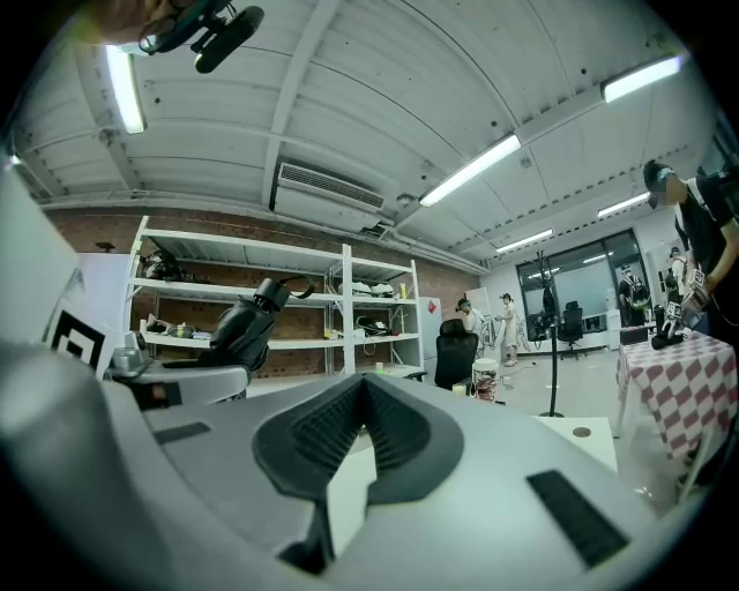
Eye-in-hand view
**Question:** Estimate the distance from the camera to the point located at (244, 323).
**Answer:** 0.5 feet

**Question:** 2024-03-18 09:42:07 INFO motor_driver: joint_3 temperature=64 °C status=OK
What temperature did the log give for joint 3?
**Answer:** 64 °C

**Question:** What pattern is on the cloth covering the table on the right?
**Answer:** It has a checked pattern of pinkish-red and white diamond shapes.

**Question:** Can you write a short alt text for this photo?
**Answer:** A fisheye view from a gripper in a bright workshop with metal shelves, a brick wall and several people in the background.

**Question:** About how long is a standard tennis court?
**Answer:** A standard tennis court is about 23.77 metres (78 feet) long.

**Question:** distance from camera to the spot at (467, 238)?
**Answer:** 11.4 feet

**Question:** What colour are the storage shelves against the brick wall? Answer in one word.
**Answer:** White

